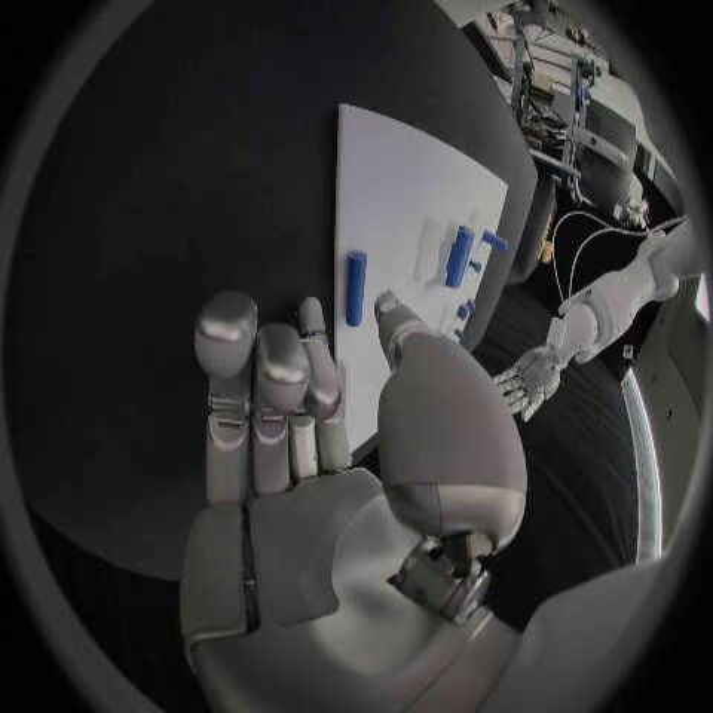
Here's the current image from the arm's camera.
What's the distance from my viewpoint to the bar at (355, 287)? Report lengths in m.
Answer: Approx. 0.150 metres
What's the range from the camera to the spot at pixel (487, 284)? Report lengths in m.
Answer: Approx. 0.447 metres
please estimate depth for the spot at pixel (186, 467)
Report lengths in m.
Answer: Approx. 0.148 metres
